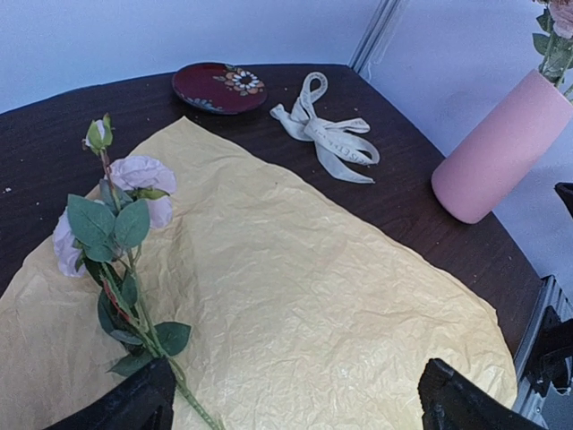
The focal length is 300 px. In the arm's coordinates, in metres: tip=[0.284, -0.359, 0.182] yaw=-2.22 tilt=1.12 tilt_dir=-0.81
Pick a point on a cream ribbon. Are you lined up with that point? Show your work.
Cream ribbon: at (335, 145)
Going straight down, the gripper lands at: (233, 404)
Error right in the picture ≈ 0.099 m
Error up in the picture ≈ 0.329 m
Picture right, in the arm's axes = (cos(yaw), sin(yaw)) = (cos(-2.22), sin(-2.22)) = (-0.605, -0.797)
Picture up, in the arm's axes = (-sin(yaw), cos(yaw)) = (0.797, -0.605)
Move = error right * picture right + error up * picture up = 0.099 * (-0.605, -0.797) + 0.329 * (0.797, -0.605) = (0.202, -0.278) m
Target = tip + move = (0.284, -0.359) + (0.202, -0.278) = (0.486, -0.637) m
Length of the move = sqrt(0.202^2 + (-0.278)^2) = 0.344 m
Lined up (within 0.02 m)? 0.344 >= 0.02, so no
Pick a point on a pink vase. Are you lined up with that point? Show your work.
Pink vase: at (504, 147)
Going straight down, the gripper lands at: (233, 404)
Error right in the picture ≈ 0.315 m
Error up in the picture ≈ 0.290 m
Picture right, in the arm's axes = (cos(yaw), sin(yaw)) = (cos(-2.22), sin(-2.22)) = (-0.605, -0.797)
Picture up, in the arm's axes = (-sin(yaw), cos(yaw)) = (0.797, -0.605)
Move = error right * picture right + error up * picture up = 0.315 * (-0.605, -0.797) + 0.290 * (0.797, -0.605) = (0.041, -0.427) m
Target = tip + move = (0.284, -0.359) + (0.041, -0.427) = (0.325, -0.786) m
Length of the move = sqrt(0.041^2 + (-0.427)^2) = 0.429 m
Lined up (within 0.02 m)? 0.429 >= 0.02, so no
